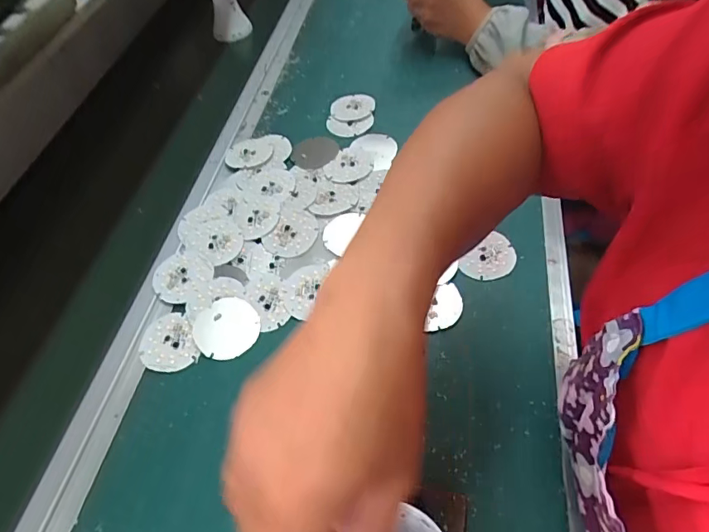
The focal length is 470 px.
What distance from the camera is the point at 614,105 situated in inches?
8.72

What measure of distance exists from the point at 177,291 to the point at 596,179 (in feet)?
1.28

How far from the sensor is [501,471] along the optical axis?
36.2cm

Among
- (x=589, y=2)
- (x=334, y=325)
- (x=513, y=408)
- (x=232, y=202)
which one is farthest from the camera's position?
(x=589, y=2)

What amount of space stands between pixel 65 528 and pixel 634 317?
419mm

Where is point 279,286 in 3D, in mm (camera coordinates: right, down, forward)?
(-76, 20, 475)

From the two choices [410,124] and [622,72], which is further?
[410,124]

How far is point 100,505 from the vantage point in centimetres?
36.7

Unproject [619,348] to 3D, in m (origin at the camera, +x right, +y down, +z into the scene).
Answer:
(0.141, 0.044, 0.251)

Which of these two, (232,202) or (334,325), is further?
(232,202)

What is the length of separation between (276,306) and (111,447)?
0.18m

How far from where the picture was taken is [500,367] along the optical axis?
41.1 centimetres

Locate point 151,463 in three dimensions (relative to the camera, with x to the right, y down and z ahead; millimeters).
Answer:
(-166, 161, 385)

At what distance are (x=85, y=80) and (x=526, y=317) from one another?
0.71m

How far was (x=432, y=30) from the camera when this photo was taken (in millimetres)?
687

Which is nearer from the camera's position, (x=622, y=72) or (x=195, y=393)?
(x=622, y=72)

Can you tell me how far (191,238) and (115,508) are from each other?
264 mm

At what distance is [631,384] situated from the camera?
0.24 m

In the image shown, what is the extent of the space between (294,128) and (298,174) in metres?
0.12

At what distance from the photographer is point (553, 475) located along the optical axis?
14.04 inches

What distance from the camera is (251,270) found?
48.9 centimetres

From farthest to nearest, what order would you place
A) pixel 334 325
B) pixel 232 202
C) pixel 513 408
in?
pixel 232 202
pixel 513 408
pixel 334 325

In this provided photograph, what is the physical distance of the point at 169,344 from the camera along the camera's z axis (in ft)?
1.47
